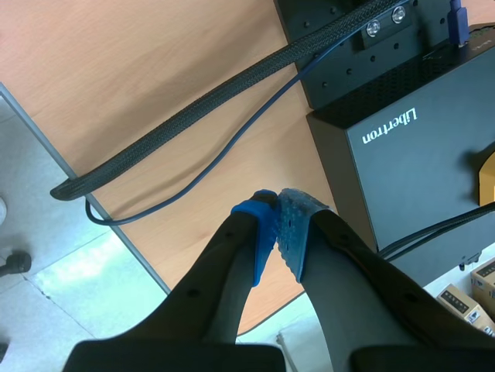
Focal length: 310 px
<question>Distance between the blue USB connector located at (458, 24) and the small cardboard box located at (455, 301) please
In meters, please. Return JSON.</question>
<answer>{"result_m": 2.076}</answer>
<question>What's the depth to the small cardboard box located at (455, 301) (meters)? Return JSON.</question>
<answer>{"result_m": 1.867}</answer>
